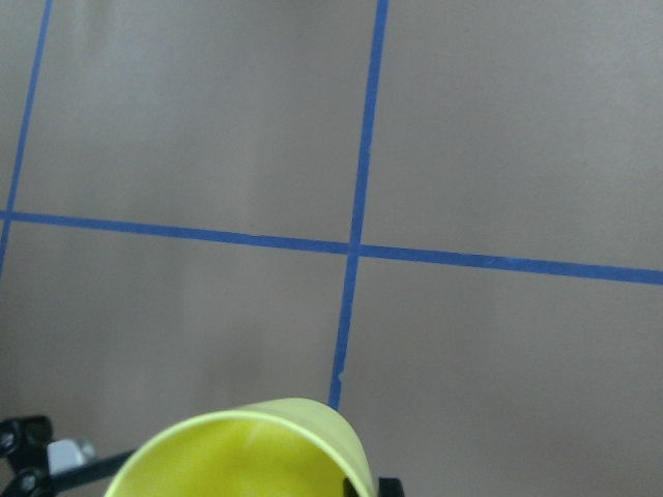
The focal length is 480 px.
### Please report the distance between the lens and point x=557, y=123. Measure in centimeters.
Depth: 36.2cm.

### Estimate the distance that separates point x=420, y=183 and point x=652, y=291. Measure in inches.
About 7.1in.

